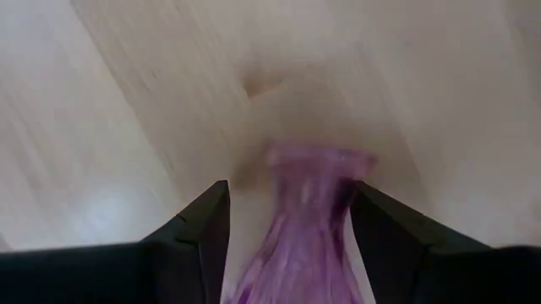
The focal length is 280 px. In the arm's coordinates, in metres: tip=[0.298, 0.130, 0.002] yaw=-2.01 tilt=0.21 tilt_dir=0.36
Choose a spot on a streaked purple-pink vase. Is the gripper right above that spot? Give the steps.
Streaked purple-pink vase: pixel (300, 228)
Spot straight below the gripper: (296, 192)
Gap right in the image ~ 0.001 m
Gap up in the image ~ -0.016 m
Image right, in the arm's axes = (cos(yaw), sin(yaw)) = (cos(-2.01), sin(-2.01)) = (-0.425, -0.905)
Image up, in the arm's axes = (-sin(yaw), cos(yaw)) = (0.905, -0.425)
Move = gap right * image right + gap up * image up = 0.001 * (-0.425, -0.905) + (-0.016) * (0.905, -0.425) = (-0.015, 0.006) m
New position = tip + move = (0.298, 0.130) + (-0.015, 0.006) = (0.283, 0.136) m
Distance to move = sqrt((-0.015)**2 + 0.006**2) = 0.016 m
Lined up (within 0.02 m)? 0.016 < 0.02, so yes
